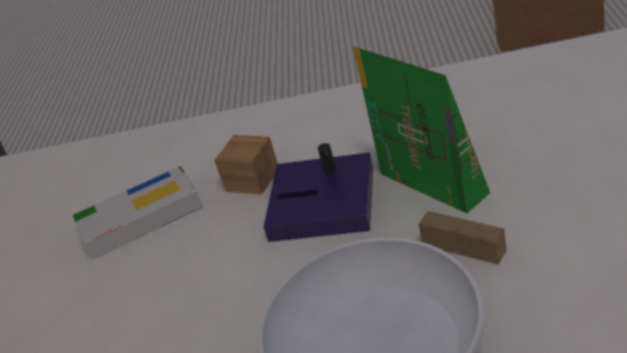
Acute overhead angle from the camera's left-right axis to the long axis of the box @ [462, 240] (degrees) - 33°
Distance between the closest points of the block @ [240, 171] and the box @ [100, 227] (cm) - 2 centimetres
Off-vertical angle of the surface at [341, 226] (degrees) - 0°
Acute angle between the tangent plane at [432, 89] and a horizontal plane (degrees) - 90°
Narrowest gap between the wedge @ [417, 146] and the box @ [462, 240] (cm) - 3 centimetres
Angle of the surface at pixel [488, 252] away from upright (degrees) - 0°
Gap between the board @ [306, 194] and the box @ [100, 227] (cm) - 6 centimetres
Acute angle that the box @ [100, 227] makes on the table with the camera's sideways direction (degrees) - 26°
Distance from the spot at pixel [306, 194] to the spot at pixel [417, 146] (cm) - 10 centimetres
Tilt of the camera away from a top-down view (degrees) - 54°
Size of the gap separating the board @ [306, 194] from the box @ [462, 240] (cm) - 4 centimetres
